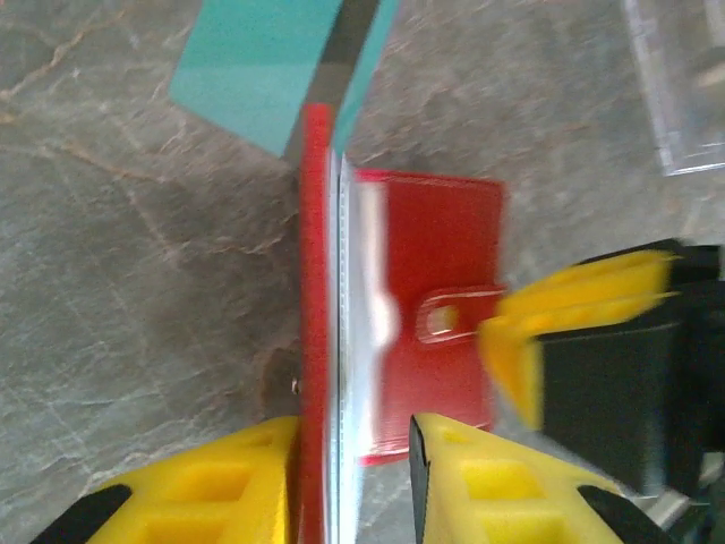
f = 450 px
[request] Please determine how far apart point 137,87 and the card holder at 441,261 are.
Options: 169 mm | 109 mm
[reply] 109 mm
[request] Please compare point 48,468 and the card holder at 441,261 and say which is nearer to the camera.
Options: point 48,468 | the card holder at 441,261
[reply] point 48,468
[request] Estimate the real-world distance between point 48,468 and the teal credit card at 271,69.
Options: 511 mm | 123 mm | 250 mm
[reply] 123 mm
